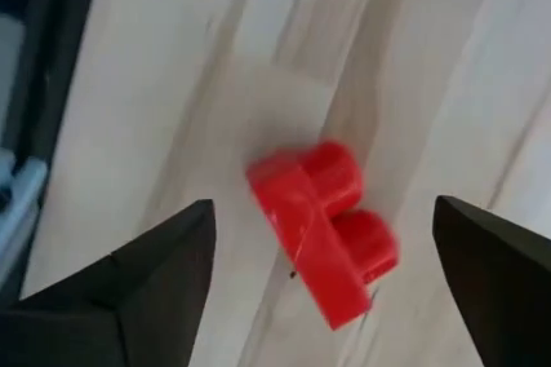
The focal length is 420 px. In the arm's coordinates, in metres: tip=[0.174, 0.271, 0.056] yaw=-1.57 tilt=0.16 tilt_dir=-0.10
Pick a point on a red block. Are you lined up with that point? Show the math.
Red block: pixel (323, 234)
Where the gripper would land: (324, 182)
Gap right in the picture: about -0.001 m
Gap up in the picture: about -0.017 m
Picture right, in the arm's axes = (cos(yaw), sin(yaw)) = (cos(-1.57), sin(-1.57)) = (0.001, -1.000)
Picture up, in the arm's axes = (-sin(yaw), cos(yaw)) = (1.000, 0.001)
Move = gap right * picture right + gap up * picture up = -0.001 * (0.001, -1.000) + (-0.017) * (1.000, 0.001) = (-0.017, 0.001) m
Target = tip + move = (0.174, 0.271) + (-0.017, 0.001) = (0.157, 0.272) m
Length of the move = sqrt((-0.017)^2 + 0.001^2) = 0.017 m
Lined up (within 0.02 m)? 0.017 < 0.02, so yes
